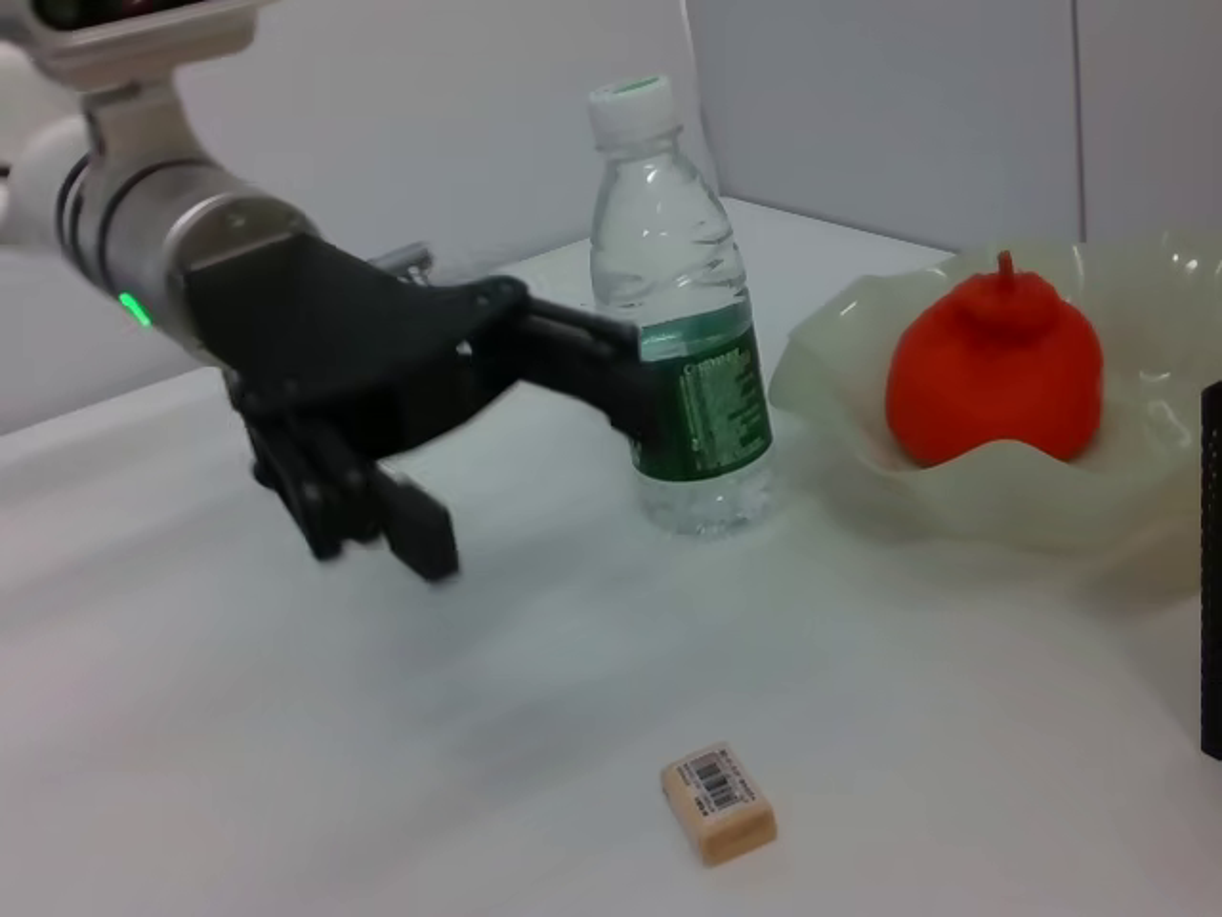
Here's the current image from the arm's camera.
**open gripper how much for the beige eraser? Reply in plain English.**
About 2.3 centimetres, judging by the image.

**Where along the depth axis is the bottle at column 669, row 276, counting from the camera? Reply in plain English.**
I'd estimate 42.2 centimetres.

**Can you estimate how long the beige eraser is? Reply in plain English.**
Maybe 3.3 centimetres.

